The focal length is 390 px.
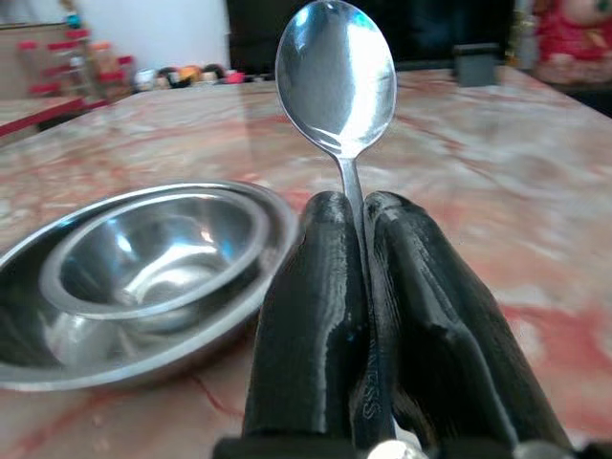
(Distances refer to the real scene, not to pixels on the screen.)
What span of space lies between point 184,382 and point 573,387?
168 millimetres

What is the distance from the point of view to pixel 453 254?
6.8 cm

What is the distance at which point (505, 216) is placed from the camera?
0.297m

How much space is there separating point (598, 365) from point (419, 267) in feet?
0.540

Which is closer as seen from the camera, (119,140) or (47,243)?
(47,243)

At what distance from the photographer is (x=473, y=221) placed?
11.56 inches

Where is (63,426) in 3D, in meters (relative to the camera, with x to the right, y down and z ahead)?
(-0.102, 0.086, 0.160)

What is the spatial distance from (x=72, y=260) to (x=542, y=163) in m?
0.415

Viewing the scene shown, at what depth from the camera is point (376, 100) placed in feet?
0.408

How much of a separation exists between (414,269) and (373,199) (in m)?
0.029

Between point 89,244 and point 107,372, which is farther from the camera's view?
point 89,244

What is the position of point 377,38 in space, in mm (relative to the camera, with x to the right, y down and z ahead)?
(23, -60, 124)

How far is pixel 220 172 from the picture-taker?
0.438 m

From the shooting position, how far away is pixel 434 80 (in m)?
0.880

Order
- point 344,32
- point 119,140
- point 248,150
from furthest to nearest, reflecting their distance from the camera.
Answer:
point 119,140
point 248,150
point 344,32

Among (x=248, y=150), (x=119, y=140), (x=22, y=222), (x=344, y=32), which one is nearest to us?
(x=344, y=32)

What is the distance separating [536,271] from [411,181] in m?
0.160

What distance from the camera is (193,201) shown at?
24.2 centimetres

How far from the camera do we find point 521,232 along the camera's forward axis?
274 mm

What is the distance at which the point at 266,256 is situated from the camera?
0.186 m

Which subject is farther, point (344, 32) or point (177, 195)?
point (177, 195)

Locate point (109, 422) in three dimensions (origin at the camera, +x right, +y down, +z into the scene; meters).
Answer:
(-0.082, 0.083, 0.158)

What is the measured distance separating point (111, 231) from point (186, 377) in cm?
10.6
